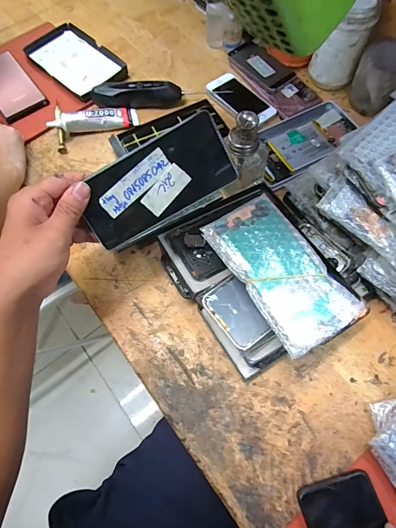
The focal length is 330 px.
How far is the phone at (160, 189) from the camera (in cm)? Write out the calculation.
Edges: (87, 226), (223, 144)
True span across the line of sight: about 15.8 cm
Apparent span = sqrt((223 - 87)^2 + (226 - 144)^2) = 159 px
Distance = focal length * true span / apparent span = 330 * 15.8 / 159 = 32.8 cm
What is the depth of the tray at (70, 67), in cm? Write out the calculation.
Edges: (55, 28), (123, 80)
True span across the line of sight: about 15.6 cm
Apparent span = sqrt((123 - 55)^2 + (80 - 28)^2) = 86 px
Distance = focal length * true span / apparent span = 330 * 15.6 / 86 = 59.9 cm
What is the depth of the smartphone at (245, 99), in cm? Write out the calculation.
Edges: (214, 79), (267, 122)
True span across the line of sight: about 11.4 cm
Apparent span = sqrt((267 - 214)^2 + (122 - 79)^2) = 68 px
Distance = focal length * true span / apparent span = 330 * 11.4 / 68 = 55.3 cm
